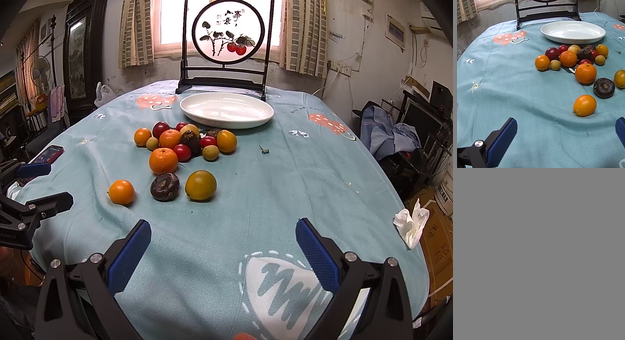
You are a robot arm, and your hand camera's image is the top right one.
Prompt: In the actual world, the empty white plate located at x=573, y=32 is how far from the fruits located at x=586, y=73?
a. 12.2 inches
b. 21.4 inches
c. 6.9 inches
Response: a. 12.2 inches

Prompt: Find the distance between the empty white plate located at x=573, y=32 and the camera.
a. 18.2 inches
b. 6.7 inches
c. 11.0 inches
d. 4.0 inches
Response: a. 18.2 inches

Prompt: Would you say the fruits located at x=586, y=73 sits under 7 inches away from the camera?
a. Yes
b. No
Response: b. No

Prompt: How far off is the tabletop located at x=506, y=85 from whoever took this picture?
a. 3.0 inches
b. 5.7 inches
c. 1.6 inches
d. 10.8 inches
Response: d. 10.8 inches

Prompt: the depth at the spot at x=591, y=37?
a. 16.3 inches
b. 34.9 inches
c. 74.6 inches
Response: a. 16.3 inches

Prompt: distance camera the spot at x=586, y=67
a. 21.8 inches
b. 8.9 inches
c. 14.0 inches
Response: b. 8.9 inches

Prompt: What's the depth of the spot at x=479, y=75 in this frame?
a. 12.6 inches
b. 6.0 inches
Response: a. 12.6 inches

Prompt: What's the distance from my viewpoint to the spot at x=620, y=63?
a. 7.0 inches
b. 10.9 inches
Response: b. 10.9 inches

